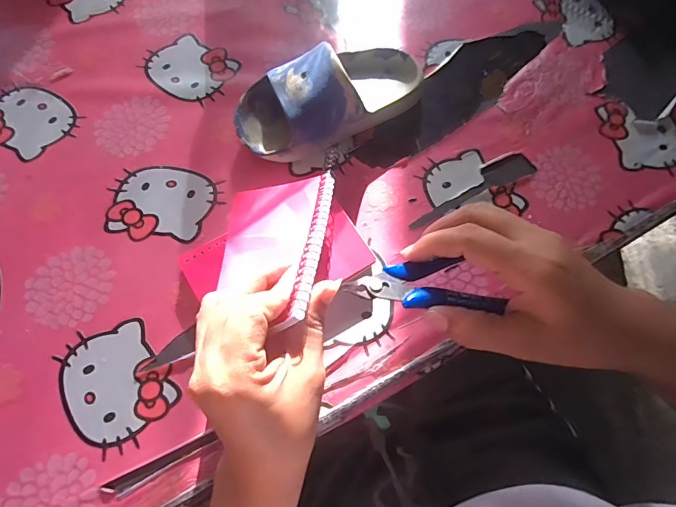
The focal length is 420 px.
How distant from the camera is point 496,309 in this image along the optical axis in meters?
0.25

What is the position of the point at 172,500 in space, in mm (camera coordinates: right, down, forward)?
(-108, 161, 281)

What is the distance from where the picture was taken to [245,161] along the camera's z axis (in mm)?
372

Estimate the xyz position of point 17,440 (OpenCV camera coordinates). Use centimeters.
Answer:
(-22.0, 12.8, 29.0)

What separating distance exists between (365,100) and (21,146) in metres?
0.31

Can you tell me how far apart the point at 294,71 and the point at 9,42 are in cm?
30.1

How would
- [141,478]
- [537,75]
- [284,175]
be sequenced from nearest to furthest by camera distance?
[141,478]
[284,175]
[537,75]

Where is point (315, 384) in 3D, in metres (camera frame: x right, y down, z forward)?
(-0.013, 0.072, 0.238)

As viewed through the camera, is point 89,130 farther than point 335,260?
Yes

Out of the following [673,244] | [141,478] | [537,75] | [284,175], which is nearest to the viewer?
[141,478]

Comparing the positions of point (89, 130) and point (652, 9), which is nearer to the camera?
point (89, 130)

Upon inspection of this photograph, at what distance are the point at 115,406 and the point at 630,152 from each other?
0.48m

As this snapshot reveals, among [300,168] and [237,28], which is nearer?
[300,168]

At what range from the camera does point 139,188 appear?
35.8 cm

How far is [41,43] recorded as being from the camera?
1.322ft

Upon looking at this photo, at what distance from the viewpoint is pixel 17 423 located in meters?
0.29

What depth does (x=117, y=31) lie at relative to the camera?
1.352 ft

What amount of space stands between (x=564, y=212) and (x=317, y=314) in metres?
0.25

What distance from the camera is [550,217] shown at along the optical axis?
36.5 cm

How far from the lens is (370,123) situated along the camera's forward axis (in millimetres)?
367

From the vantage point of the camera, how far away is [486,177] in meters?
0.38

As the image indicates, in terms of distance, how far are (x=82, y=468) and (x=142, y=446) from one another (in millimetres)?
40

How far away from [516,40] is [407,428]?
41.7 cm
